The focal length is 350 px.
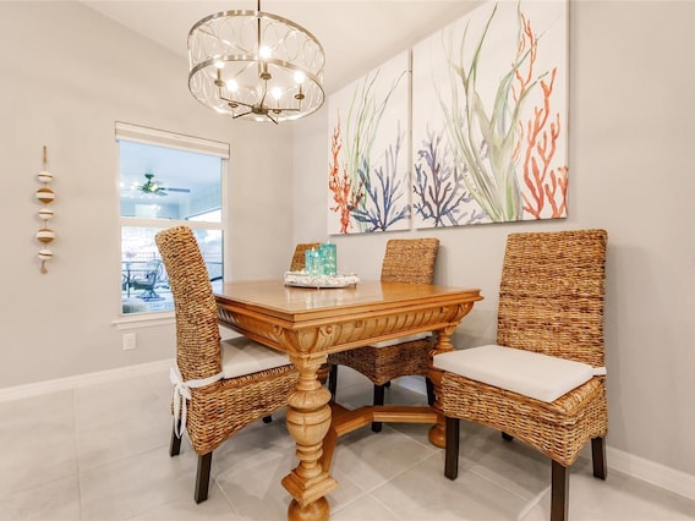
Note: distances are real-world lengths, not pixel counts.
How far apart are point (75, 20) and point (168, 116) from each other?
830mm

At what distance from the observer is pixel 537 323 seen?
1.61 meters

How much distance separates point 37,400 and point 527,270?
10.4 feet

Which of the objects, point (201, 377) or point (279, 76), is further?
point (279, 76)

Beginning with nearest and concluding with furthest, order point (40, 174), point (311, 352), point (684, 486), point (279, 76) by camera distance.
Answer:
1. point (311, 352)
2. point (684, 486)
3. point (40, 174)
4. point (279, 76)

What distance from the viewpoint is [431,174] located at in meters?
2.33

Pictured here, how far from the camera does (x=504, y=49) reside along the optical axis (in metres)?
1.92

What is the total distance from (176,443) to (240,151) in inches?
103

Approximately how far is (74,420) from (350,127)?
2858mm

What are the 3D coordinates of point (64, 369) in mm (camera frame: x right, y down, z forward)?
(-2088, 807, 2530)

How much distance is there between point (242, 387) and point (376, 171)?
193cm

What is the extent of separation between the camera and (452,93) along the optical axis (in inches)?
86.5

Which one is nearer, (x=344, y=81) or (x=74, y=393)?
(x=74, y=393)

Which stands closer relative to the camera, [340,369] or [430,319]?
[430,319]

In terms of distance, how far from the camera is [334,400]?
2.36 meters

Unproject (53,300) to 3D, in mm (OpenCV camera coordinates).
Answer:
(-2134, 289, 2489)

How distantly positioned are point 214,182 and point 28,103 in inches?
54.7

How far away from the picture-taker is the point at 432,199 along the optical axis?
7.65 feet

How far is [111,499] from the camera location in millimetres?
1384

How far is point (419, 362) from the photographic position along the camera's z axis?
6.60ft

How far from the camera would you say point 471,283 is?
216 cm

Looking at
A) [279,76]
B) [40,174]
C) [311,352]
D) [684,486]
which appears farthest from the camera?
[279,76]

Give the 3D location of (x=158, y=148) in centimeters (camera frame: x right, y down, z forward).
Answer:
(-163, -97, 297)
